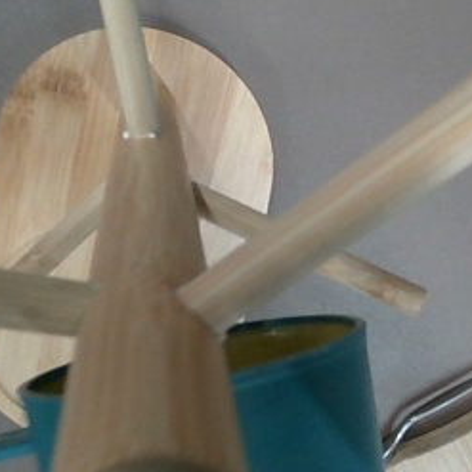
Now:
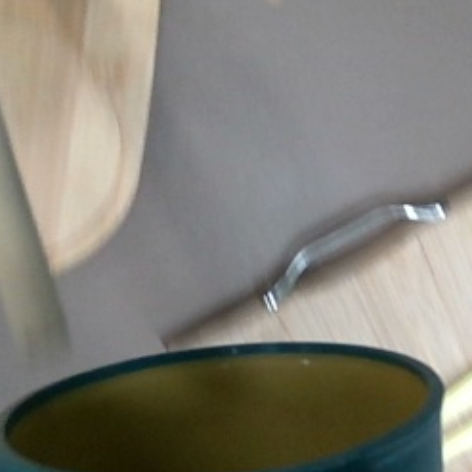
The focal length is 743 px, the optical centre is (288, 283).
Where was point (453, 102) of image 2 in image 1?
out of view
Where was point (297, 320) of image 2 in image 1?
out of view
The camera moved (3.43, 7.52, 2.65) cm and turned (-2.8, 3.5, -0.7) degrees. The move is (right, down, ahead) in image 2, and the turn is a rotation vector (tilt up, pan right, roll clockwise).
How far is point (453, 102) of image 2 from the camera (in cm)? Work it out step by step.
In image 1: out of view, so can't triangulate
Estimated depth ≈ 40.3 cm
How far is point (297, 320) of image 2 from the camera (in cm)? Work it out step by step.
In image 1: out of view, so can't triangulate
Estimated depth ≈ 42.1 cm
